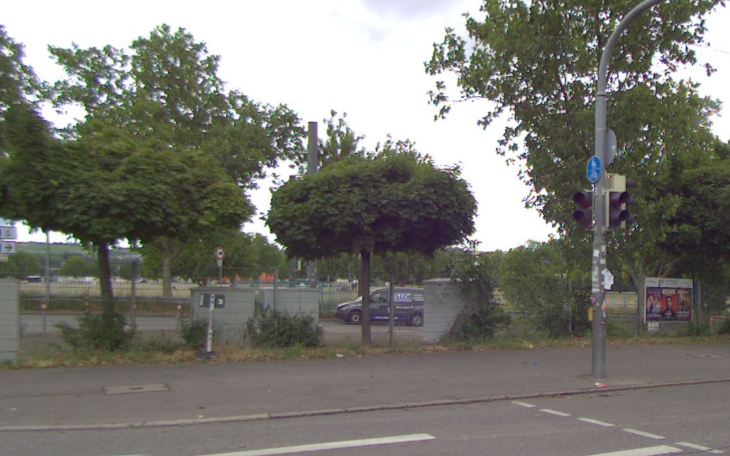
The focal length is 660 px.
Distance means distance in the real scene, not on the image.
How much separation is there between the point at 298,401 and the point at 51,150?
20.4 feet

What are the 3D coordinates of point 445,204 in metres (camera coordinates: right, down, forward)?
(1.52, -0.42, 12.52)

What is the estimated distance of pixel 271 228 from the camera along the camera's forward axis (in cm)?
1321

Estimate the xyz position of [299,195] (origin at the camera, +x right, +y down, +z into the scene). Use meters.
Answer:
(-1.22, -0.57, 13.13)

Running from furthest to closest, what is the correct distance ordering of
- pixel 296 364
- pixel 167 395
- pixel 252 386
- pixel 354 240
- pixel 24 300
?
pixel 354 240 → pixel 24 300 → pixel 296 364 → pixel 252 386 → pixel 167 395

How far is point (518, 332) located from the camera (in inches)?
611

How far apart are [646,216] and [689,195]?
264cm

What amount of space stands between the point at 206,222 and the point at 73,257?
2.18 meters

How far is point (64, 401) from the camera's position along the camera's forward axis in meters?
7.90

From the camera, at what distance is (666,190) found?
15823mm

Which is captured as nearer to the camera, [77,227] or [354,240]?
[77,227]

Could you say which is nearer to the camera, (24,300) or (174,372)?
(174,372)

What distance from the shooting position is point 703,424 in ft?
22.0

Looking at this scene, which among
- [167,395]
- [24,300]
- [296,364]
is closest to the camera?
[167,395]

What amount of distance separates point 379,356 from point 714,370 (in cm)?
594

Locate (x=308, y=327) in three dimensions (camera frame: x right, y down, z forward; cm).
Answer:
(-108, 189, 1318)

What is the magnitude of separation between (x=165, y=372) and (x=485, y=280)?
776 centimetres

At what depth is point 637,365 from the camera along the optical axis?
11253 mm

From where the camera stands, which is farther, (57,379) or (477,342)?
(477,342)

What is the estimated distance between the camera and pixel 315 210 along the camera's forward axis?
1257 cm

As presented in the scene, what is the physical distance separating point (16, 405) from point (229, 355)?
398 cm

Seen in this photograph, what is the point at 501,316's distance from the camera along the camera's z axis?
598 inches

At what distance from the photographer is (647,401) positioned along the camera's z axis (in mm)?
8172
